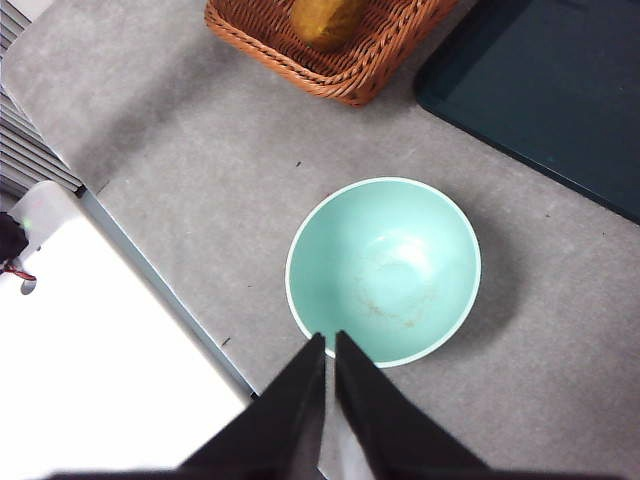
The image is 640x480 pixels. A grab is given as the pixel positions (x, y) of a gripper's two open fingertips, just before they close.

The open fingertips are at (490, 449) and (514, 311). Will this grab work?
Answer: No

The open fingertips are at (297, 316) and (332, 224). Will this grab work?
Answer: No

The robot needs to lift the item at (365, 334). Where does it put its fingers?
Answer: [[412, 257], [475, 214]]

